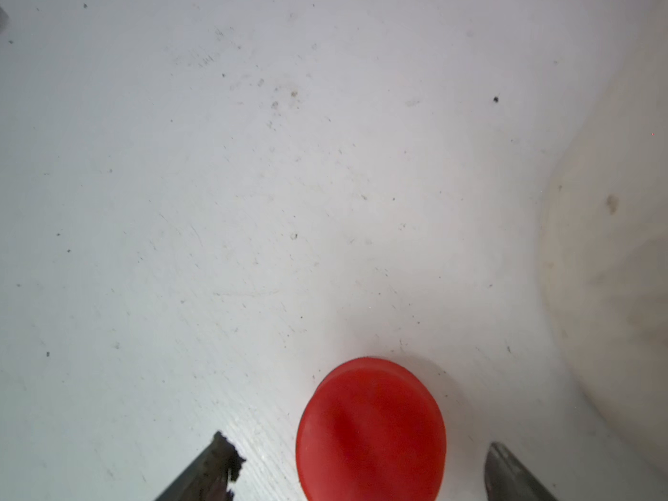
In this image, is the red lid less than 3.7 in from the tips of the fingers?
1: No 2: Yes
2: Yes
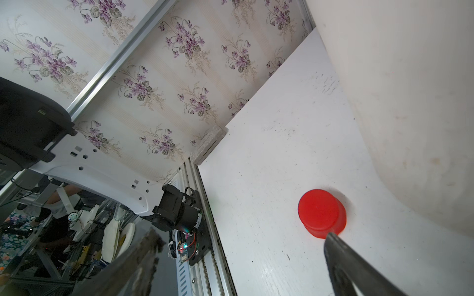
In this image, is the red lid less than 20 in from the tips of the fingers?
1: No 2: Yes
2: Yes
